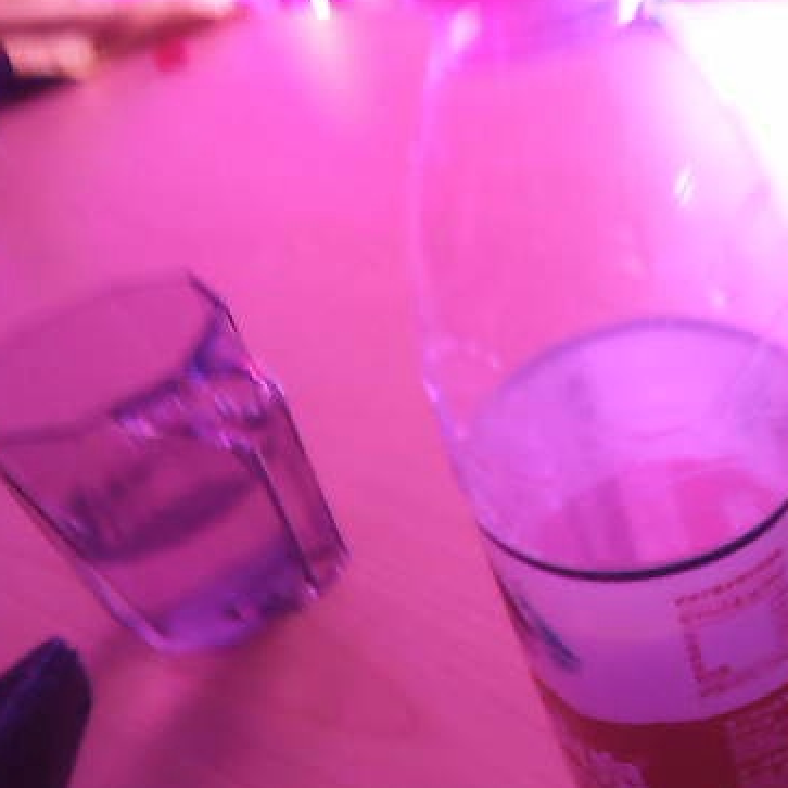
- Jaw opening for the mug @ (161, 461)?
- The mug @ (161, 461): about 7.9 centimeters.
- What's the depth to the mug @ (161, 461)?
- The mug @ (161, 461) sits about 27.7 centimeters away.
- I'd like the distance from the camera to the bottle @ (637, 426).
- 14.8 centimeters.
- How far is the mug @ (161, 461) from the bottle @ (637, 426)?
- I get 17.9 centimeters.
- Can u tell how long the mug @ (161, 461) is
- around 12.4 centimeters
